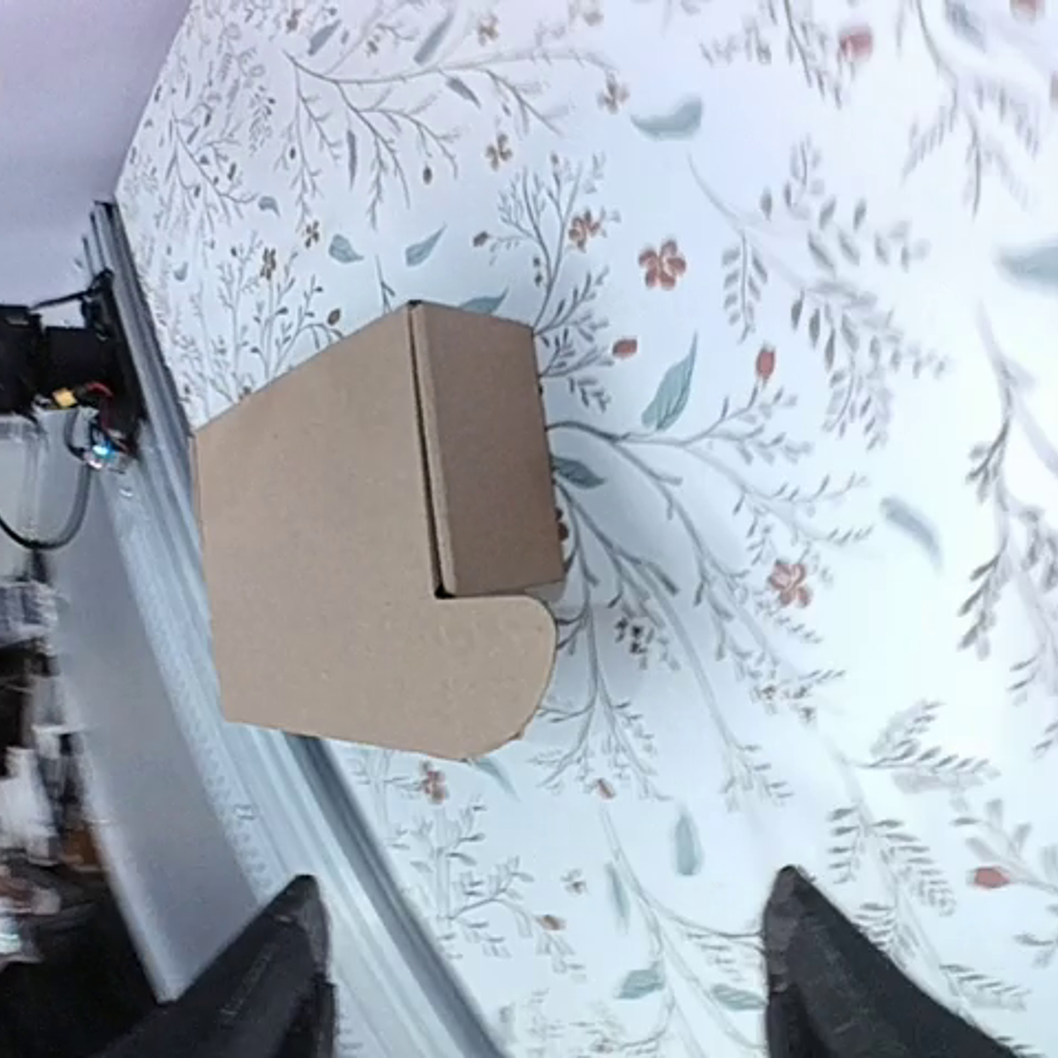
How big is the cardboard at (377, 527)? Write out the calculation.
Actual span ≈ 13.6 cm
Edges: (355, 334), (404, 747)
Apparent span = √((404 - 355)² + (747 - 334)²) = 416 px
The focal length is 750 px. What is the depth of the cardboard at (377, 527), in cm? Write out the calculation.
Depth = focal length · actual span / apparent span = 750 · 13.6 / 416 = 24.5 cm
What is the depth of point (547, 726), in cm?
26.4
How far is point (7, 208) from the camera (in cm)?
56.9
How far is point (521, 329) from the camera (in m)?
0.25
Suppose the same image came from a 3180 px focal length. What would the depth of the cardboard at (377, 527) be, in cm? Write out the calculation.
Depth = focal length · actual span / apparent span = 3180 · 13.6 / 416 = 104.0 cm
